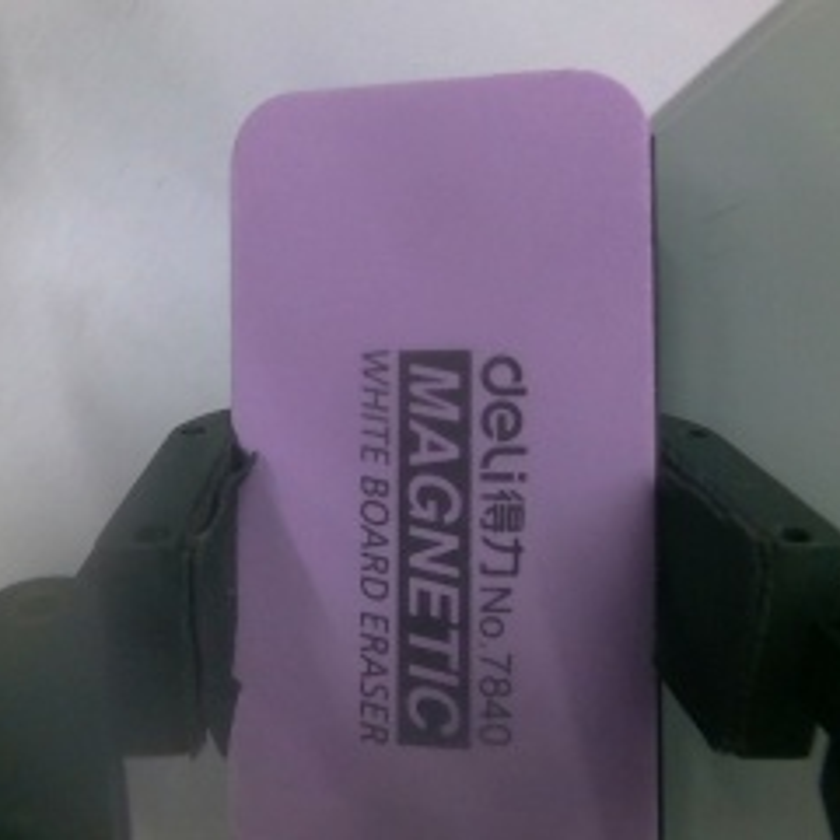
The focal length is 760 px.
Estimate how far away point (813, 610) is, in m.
0.07
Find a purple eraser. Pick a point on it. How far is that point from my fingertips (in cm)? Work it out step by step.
Where the fingertips would meet: at (425, 478), depth ≈ 11.2 cm
Purple eraser: at (446, 365), depth ≈ 8.8 cm
Forward = object depth - fingertip depth = 8.8 - 11.2 = -2.4 cm
Right of the fingertips ≈ 0.0 cm
Down from the fingertips ≈ -1.5 cm
Total distance = √(forward² + right² + down²) = √((-2.4)² + 0.0² + (-1.5)²) = 2.8 cm
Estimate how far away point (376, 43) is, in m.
0.24
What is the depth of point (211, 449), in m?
0.09
